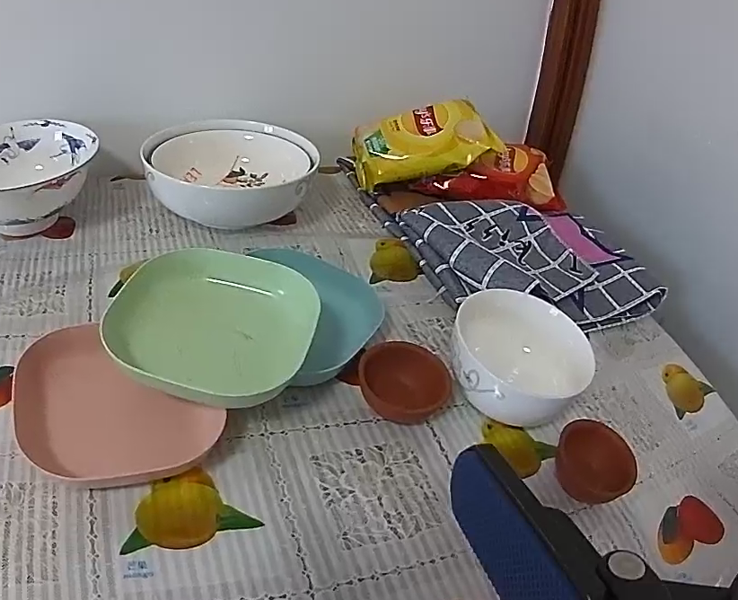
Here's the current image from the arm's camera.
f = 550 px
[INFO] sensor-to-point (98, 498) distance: 29.7 cm
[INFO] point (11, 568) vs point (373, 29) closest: Point (11, 568)
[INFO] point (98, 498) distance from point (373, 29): 63.5 cm
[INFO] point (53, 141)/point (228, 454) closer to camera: Point (228, 454)
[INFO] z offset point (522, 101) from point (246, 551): 53.9 cm
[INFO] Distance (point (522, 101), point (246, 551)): 78.2 cm
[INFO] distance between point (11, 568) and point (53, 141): 48.5 cm
